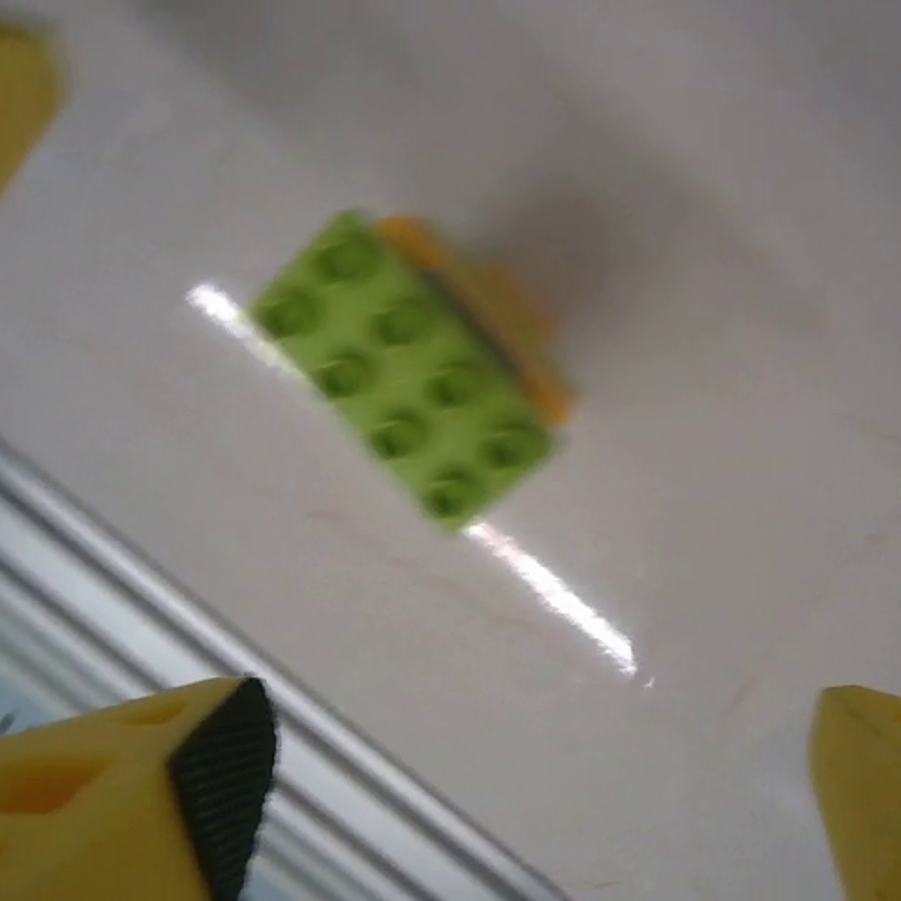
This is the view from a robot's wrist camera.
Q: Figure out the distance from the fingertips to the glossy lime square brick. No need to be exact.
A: around 3 inches
